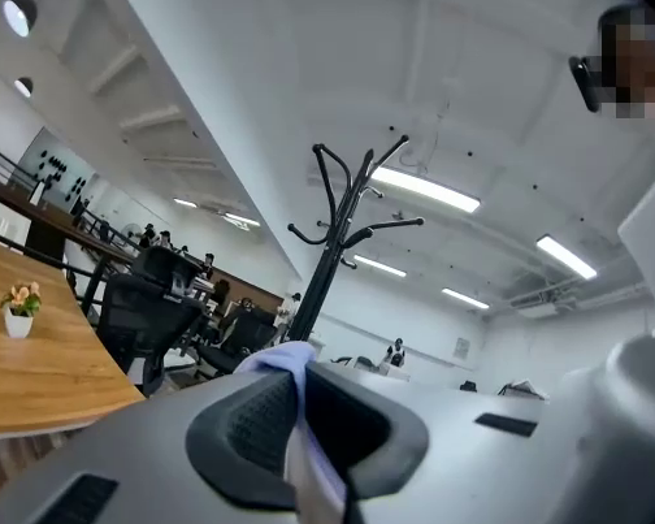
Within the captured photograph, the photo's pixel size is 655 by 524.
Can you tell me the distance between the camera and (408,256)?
15.212 ft

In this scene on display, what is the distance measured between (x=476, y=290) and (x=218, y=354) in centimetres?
567.8

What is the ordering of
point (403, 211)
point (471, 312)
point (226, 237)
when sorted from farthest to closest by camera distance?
point (226, 237), point (471, 312), point (403, 211)

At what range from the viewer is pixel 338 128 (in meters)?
2.465

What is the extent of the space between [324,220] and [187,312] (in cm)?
409.1

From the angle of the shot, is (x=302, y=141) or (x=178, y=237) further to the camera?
(x=178, y=237)

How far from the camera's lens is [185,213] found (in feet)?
18.041

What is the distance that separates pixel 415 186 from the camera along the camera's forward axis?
1970 millimetres

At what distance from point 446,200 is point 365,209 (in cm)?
191.3

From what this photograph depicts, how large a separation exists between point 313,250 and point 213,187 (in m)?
3.515

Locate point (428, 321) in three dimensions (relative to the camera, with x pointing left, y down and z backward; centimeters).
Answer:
(-280.6, 160.7, -508.3)

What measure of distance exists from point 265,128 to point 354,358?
5.256m

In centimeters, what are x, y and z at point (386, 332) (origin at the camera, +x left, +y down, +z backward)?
(-162.0, 186.3, -506.0)

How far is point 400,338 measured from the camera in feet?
15.355

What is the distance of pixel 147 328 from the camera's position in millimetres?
622

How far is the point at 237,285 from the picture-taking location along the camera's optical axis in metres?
5.647

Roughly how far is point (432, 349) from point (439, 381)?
3.024 ft

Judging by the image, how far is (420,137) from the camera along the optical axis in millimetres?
2184

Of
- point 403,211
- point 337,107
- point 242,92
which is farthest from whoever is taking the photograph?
point 403,211

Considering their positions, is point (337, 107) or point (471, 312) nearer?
point (337, 107)

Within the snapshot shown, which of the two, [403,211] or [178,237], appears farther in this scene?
[178,237]

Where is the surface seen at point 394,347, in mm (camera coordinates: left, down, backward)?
(-1831, 2257, -4920)

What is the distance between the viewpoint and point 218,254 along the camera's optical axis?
5.824m
